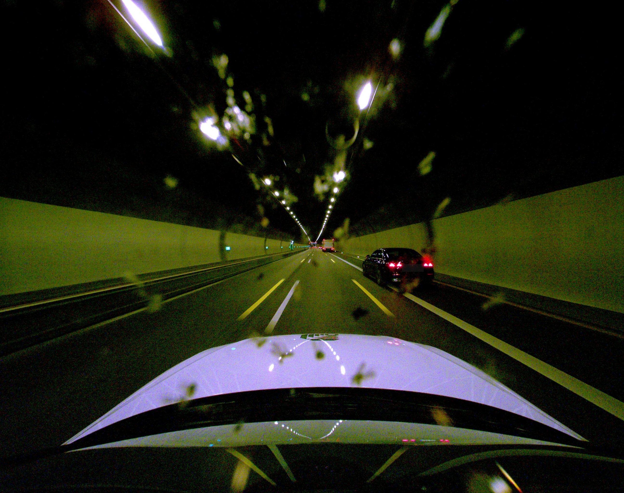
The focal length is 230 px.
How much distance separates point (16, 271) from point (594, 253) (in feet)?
55.3

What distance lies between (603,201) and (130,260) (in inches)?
709

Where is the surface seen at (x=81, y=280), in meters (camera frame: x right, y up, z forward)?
(-9.66, -1.43, 9.58)

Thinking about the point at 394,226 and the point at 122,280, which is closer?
the point at 122,280

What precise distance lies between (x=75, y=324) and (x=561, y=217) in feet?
38.6

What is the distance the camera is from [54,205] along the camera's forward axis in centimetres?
866

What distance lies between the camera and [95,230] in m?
10.4

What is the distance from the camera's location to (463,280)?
9.66 metres

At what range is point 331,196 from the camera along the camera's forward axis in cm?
2826

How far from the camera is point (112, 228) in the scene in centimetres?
1129

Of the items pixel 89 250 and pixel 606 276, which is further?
pixel 89 250

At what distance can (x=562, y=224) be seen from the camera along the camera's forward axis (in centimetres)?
651

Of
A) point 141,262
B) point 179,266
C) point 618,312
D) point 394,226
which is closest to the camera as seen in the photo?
point 618,312

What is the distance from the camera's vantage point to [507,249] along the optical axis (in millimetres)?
8426

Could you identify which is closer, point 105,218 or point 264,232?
point 105,218

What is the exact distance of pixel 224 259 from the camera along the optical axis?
2429cm

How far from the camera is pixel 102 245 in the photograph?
10.8 meters

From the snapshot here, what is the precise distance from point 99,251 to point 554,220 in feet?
56.4

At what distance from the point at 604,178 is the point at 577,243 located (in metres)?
1.70

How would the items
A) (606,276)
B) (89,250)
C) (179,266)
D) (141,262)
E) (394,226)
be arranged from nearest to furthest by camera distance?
(606,276) < (89,250) < (141,262) < (179,266) < (394,226)

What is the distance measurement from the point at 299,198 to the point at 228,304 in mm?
27109

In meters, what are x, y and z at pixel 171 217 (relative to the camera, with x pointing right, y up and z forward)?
(-9.51, 1.80, 15.34)

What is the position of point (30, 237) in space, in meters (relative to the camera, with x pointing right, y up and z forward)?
(-9.93, 0.24, 8.12)
